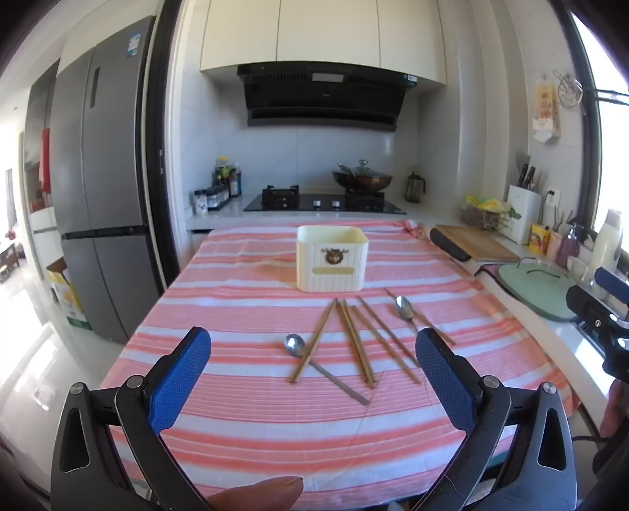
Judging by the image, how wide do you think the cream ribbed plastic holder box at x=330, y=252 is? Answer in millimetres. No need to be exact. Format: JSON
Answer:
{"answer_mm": 158}
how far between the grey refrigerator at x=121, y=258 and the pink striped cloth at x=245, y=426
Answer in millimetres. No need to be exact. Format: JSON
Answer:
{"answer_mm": 1124}
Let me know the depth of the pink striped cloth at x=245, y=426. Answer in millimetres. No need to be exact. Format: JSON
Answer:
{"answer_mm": 257}
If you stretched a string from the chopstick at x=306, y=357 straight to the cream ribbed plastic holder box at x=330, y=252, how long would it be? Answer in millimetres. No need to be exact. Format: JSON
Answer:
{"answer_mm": 234}
